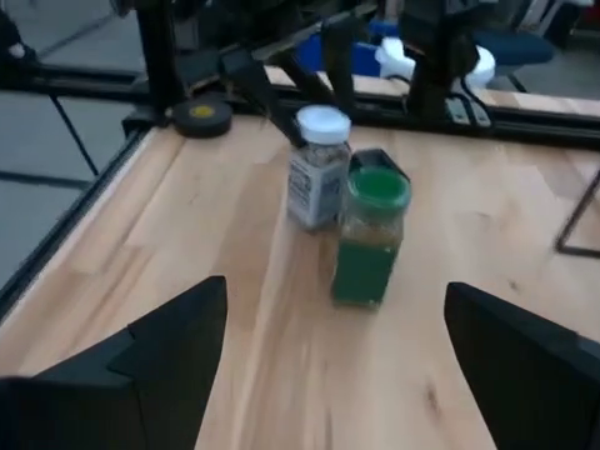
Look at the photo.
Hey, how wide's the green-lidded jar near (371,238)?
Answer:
4.4cm.
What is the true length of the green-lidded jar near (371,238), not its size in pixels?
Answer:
12.8cm.
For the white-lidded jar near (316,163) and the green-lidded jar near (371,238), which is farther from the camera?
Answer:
The white-lidded jar.
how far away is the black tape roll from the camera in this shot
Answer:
51.4cm.
